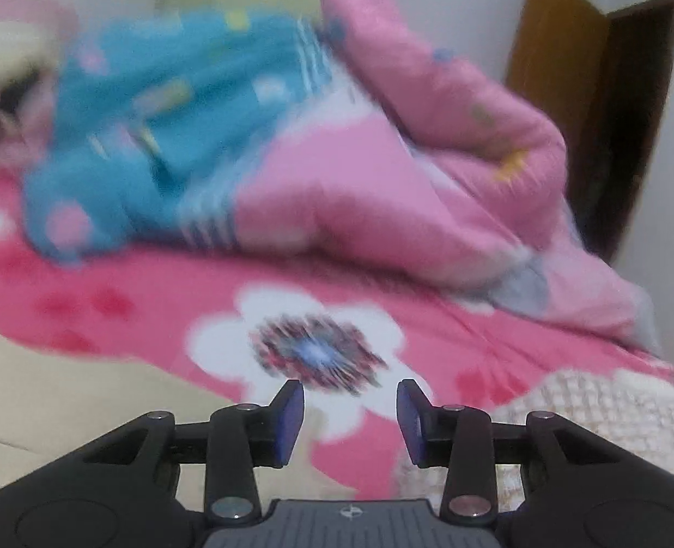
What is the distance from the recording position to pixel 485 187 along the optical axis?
0.683 m

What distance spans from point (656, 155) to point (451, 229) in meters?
1.785

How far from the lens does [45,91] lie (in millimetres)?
697

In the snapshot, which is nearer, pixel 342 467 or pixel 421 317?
pixel 342 467

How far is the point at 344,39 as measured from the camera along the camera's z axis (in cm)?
74.1

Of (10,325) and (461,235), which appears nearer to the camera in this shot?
(10,325)

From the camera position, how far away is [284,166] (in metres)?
0.582

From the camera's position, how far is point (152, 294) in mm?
454

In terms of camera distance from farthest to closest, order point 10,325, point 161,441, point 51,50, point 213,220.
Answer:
point 51,50 > point 213,220 > point 10,325 > point 161,441

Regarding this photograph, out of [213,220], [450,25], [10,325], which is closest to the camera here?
[10,325]

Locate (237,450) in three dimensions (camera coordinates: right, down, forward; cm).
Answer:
(-2.0, 3.5, 7.4)

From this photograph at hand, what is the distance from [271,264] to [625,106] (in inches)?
94.88

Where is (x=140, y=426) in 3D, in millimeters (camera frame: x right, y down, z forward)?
(-45, 34, 80)

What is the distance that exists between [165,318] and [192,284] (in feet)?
0.266

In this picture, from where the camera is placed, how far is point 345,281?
1.921 feet

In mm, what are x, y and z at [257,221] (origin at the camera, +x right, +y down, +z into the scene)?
(-105, -71, 533)

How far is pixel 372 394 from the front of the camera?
37.5 cm

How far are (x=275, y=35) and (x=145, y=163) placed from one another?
0.435m

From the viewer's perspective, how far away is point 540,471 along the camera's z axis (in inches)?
2.56

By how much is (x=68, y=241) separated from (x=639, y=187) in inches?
90.01

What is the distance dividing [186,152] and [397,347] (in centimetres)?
43.4

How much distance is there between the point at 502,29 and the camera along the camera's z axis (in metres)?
2.052

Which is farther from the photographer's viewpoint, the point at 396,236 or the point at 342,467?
the point at 396,236
